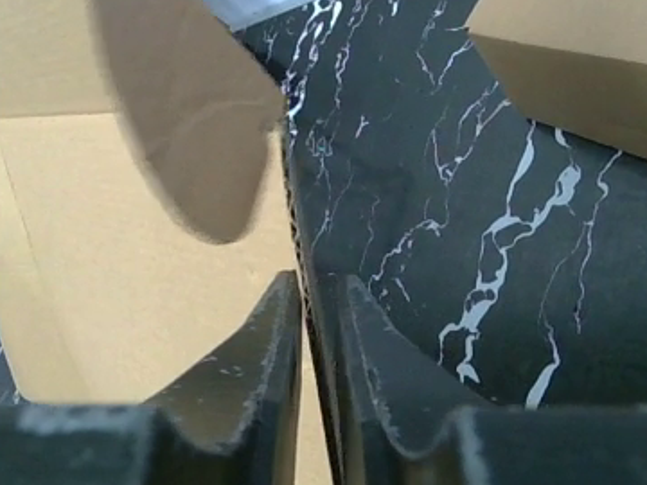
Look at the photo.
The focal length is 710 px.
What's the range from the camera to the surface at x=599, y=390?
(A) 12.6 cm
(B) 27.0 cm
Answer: B
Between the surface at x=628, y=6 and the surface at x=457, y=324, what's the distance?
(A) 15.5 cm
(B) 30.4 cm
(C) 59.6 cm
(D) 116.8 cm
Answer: A
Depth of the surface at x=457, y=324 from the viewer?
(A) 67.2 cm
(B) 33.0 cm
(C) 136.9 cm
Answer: B
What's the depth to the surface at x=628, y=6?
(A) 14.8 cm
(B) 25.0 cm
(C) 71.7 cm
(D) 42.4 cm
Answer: B
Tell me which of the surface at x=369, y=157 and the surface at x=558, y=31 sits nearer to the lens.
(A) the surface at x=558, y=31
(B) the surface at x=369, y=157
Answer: A
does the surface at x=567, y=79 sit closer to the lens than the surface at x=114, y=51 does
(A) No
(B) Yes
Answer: A
